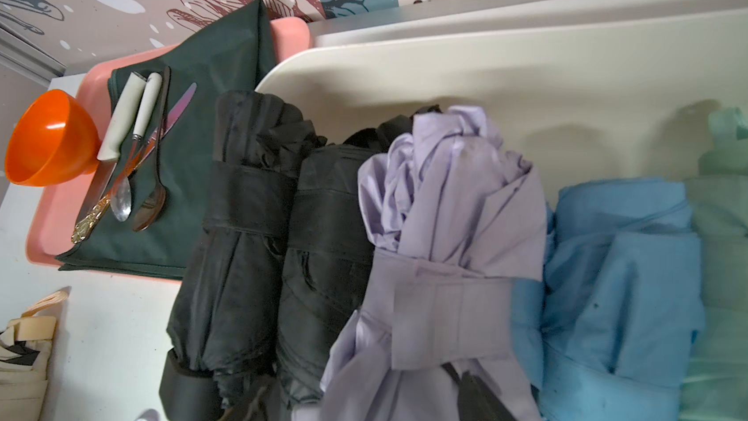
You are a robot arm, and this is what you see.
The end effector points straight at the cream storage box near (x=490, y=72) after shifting 77 millimetres to the right and 82 millimetres up.
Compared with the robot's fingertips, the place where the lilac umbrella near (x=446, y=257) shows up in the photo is higher.
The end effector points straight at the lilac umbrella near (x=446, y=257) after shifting 31 millimetres to the right and 24 millimetres up.
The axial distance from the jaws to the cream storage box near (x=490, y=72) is 146 millimetres.
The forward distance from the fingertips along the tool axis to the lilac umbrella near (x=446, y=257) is 36 millimetres.
